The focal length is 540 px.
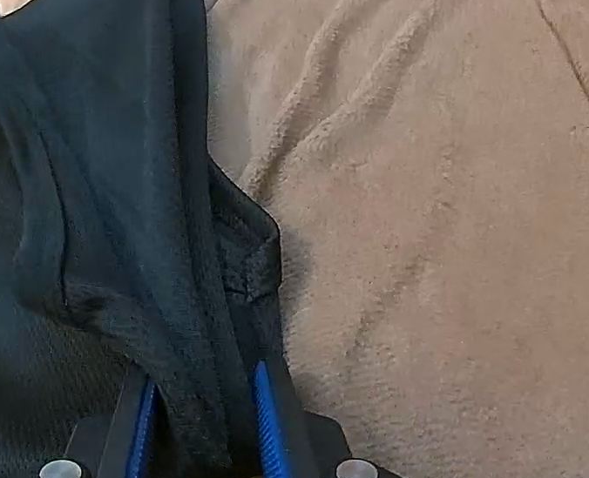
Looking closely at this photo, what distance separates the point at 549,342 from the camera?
11.4 centimetres

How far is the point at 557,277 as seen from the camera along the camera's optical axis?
120 millimetres

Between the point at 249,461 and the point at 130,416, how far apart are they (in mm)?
35

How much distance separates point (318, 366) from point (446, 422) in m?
0.034

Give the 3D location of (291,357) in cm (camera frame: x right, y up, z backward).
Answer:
(0.0, -2.9, -13.6)

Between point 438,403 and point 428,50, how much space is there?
109 mm

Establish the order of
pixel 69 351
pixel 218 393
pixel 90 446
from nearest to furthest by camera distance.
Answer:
1. pixel 90 446
2. pixel 218 393
3. pixel 69 351

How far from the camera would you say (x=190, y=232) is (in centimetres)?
14.5

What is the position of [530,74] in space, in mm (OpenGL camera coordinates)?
(71, 48, -149)

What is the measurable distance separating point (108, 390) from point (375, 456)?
3.02 inches

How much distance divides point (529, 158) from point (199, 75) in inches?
4.52

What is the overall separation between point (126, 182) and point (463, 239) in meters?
0.097

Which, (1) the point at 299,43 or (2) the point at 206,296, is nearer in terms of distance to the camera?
(2) the point at 206,296

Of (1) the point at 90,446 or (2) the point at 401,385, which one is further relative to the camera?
(2) the point at 401,385

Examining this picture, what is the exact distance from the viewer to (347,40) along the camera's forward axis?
18.4 cm

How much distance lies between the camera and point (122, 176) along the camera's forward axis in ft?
0.530

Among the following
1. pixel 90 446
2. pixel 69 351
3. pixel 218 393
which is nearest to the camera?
pixel 90 446

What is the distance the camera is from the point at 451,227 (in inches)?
5.38

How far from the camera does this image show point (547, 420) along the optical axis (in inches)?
4.20

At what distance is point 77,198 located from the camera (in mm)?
163

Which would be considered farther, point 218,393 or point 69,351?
point 69,351

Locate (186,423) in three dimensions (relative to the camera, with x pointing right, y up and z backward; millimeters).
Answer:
(-22, -39, -110)

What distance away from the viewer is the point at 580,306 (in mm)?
115
